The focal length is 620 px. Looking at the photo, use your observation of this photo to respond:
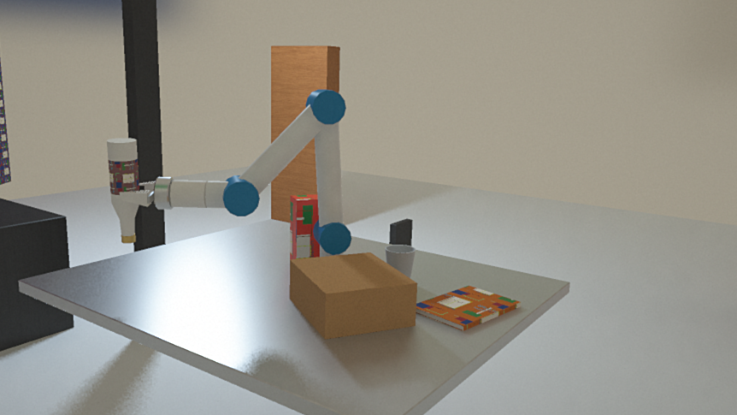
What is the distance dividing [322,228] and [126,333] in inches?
19.50

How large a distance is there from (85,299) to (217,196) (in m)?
0.362

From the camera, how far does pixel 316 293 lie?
1214 millimetres

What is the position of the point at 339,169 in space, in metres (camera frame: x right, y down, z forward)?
(-0.070, -0.089, 1.480)

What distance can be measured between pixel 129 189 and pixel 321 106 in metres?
0.458

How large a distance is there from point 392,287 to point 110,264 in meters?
0.794

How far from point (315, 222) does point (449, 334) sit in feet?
1.604

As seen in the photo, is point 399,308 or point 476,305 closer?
point 399,308

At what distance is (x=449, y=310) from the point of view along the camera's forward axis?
1.326 metres

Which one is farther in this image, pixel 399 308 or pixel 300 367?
pixel 399 308

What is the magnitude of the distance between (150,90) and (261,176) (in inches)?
50.84

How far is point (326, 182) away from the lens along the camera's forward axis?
58.01 inches

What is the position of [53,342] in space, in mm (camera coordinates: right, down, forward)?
(-1280, 549, 2526)

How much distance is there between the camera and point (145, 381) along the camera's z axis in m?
2.241

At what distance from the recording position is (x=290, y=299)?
1.386m

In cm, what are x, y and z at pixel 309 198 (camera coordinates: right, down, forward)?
(-15.4, -2.4, 161.9)

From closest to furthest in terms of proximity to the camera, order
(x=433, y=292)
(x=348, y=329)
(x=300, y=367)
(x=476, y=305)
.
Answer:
(x=300, y=367) → (x=348, y=329) → (x=476, y=305) → (x=433, y=292)

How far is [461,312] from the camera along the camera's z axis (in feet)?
4.311

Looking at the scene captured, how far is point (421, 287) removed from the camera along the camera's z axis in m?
1.499

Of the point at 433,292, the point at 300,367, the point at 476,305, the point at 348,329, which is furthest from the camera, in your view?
the point at 433,292

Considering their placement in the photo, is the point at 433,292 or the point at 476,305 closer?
the point at 476,305

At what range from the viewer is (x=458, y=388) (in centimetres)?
226.4

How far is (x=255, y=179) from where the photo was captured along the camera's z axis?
137.2 cm
